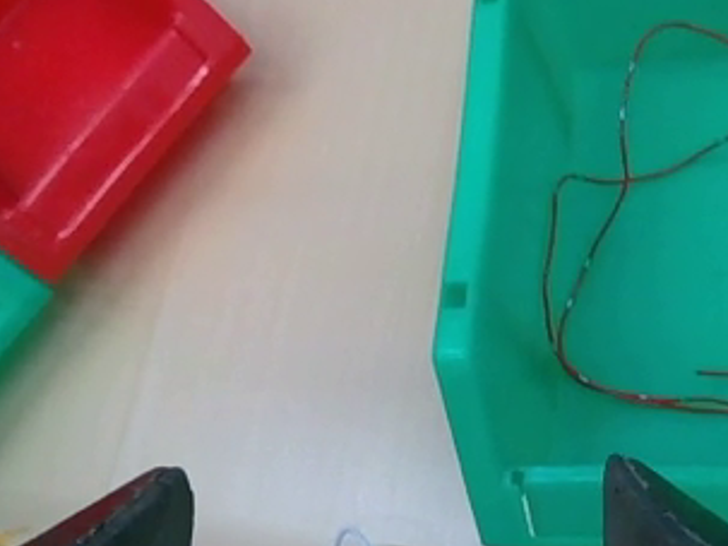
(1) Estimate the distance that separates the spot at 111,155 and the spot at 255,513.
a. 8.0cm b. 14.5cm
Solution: b
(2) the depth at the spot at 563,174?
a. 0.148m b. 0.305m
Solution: b
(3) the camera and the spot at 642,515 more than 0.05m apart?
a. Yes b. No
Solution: a
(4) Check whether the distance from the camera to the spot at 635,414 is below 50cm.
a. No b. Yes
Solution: b
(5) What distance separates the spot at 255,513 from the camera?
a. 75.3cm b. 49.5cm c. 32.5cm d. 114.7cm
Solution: c
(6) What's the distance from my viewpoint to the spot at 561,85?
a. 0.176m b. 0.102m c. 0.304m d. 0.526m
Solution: c
